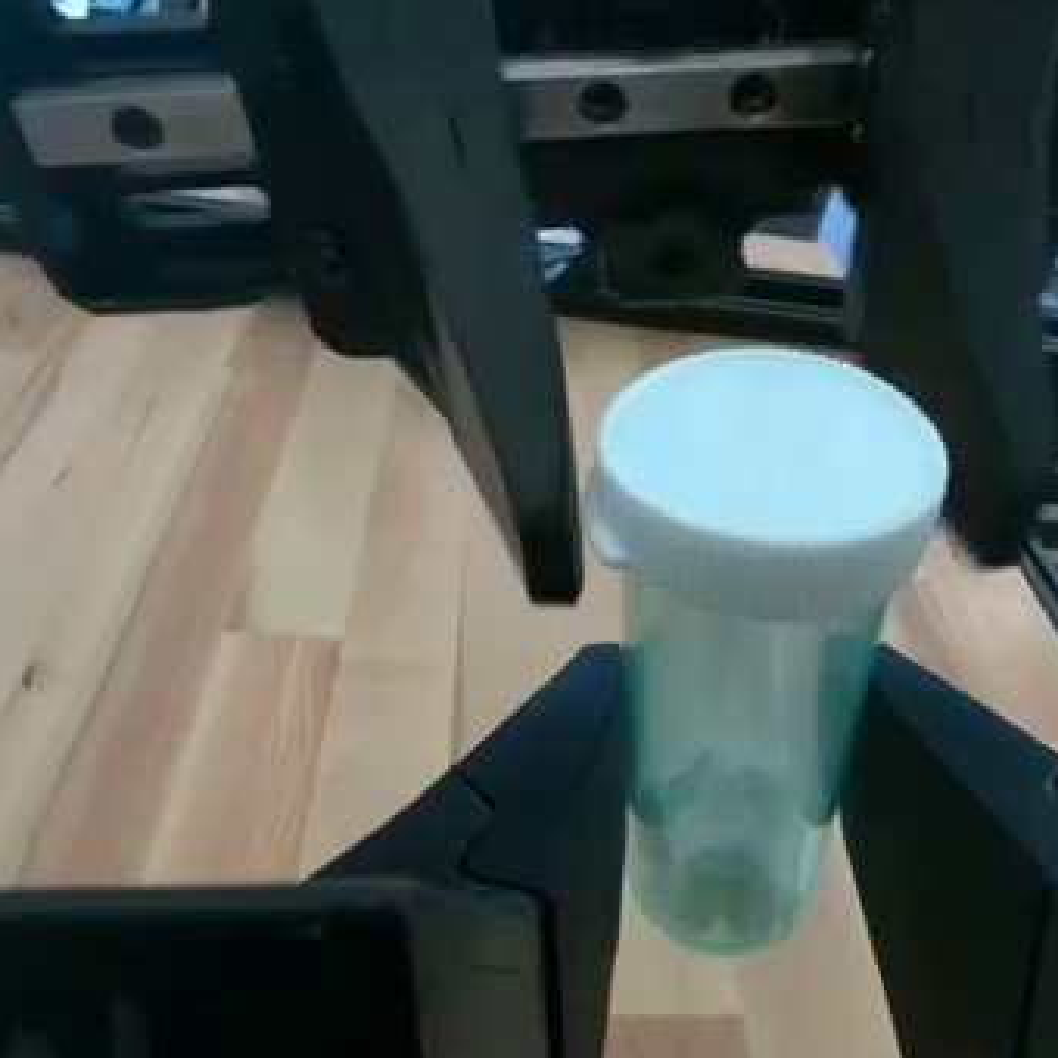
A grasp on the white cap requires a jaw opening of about 24 mm.
